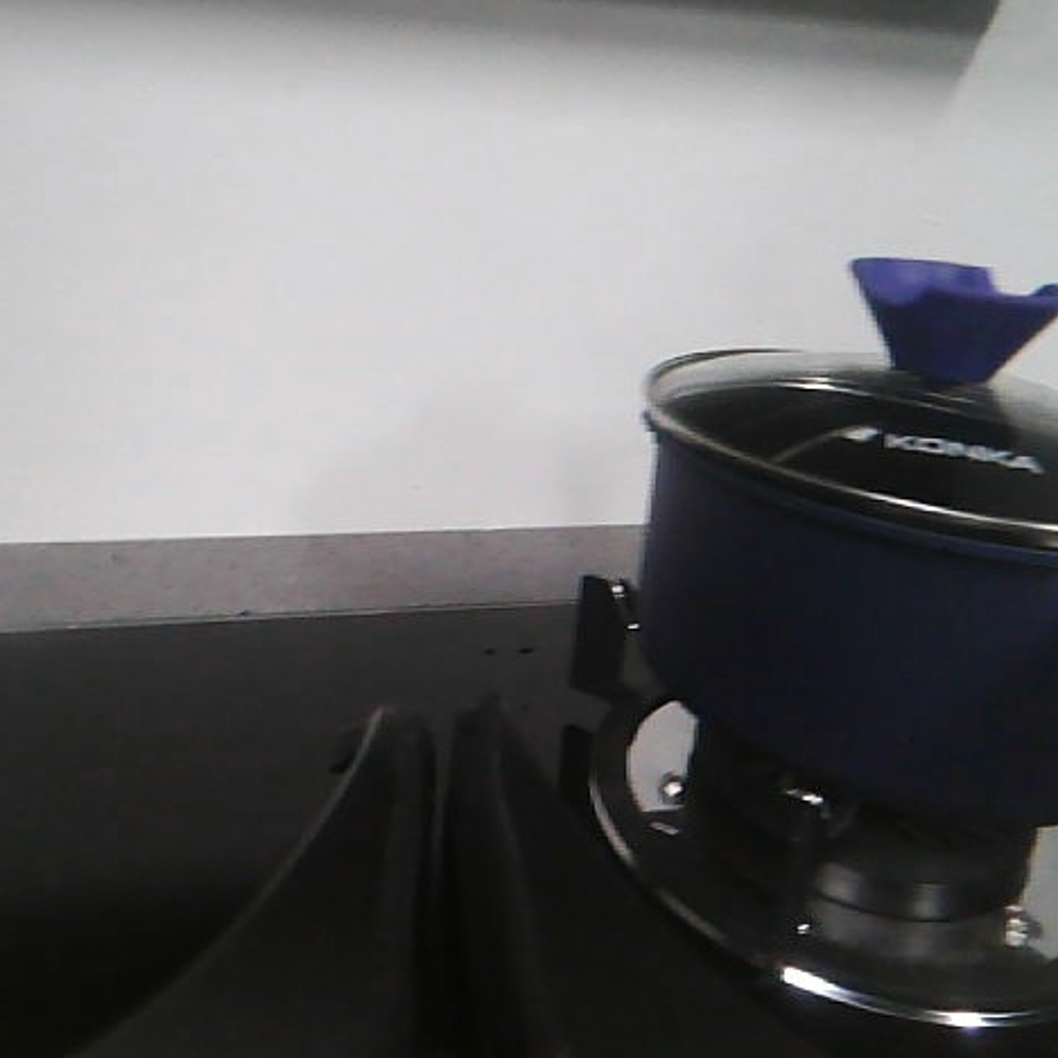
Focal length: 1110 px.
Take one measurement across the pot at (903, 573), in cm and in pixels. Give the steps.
Physical size ≈ 16.2 cm
Opposite edges: (903, 261), (903, 810)
Size in the image = 810 − 261 = 549 px
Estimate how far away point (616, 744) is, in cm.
40.5
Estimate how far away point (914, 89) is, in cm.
57.8
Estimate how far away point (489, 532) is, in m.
0.605
